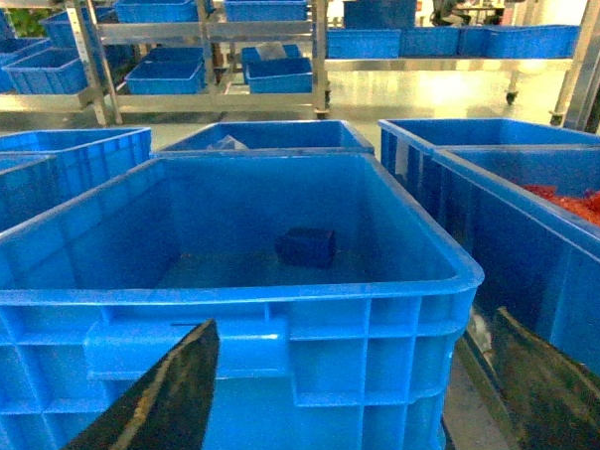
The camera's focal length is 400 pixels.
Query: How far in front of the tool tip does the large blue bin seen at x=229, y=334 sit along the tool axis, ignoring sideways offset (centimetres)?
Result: 8cm
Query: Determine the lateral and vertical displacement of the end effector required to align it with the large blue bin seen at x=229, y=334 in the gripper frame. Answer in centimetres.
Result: left 5cm, down 7cm
